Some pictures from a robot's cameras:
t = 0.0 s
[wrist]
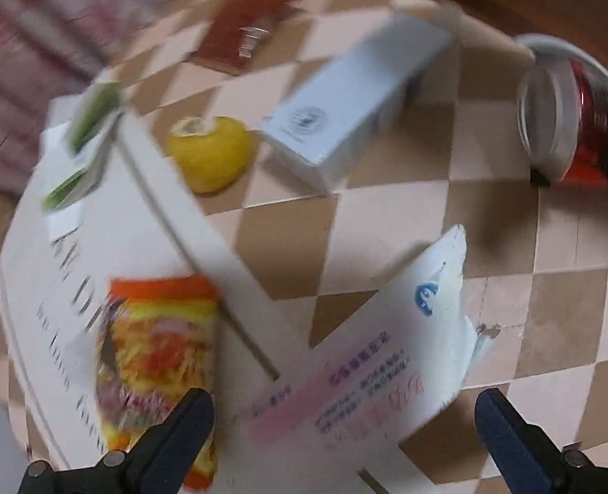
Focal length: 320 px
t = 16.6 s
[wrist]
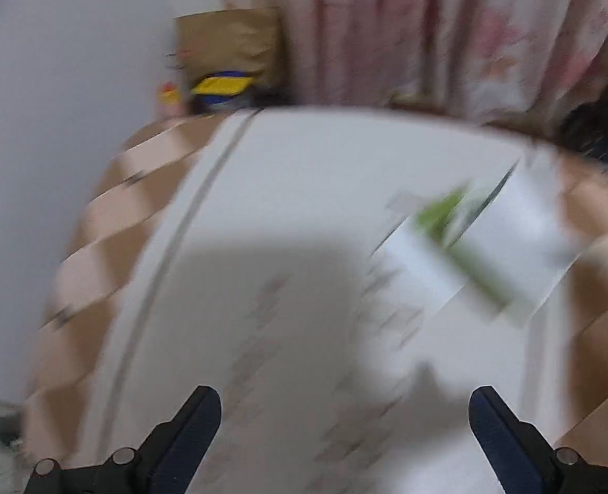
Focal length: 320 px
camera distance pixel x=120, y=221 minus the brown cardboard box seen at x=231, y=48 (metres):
-0.539
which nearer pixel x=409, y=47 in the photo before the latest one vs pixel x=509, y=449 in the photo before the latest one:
pixel x=509, y=449 in the photo before the latest one
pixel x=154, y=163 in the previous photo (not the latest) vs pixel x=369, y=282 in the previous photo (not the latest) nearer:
pixel x=369, y=282 in the previous photo (not the latest)
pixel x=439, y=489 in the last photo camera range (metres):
0.118
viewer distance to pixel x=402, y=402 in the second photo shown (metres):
0.147
